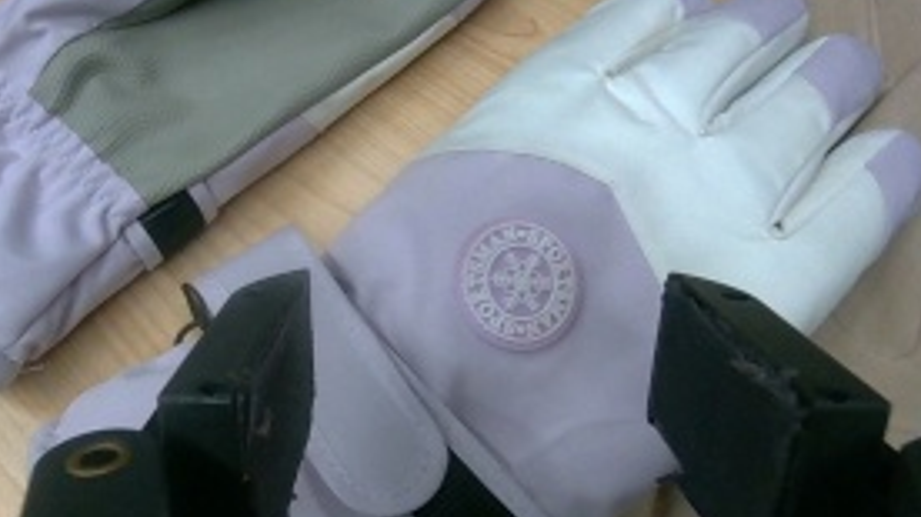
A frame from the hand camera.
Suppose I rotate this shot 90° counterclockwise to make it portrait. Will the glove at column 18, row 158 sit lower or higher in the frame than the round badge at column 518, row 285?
lower
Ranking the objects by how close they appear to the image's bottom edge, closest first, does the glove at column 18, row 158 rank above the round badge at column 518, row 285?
no
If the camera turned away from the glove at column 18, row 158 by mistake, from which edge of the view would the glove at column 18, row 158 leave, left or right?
left
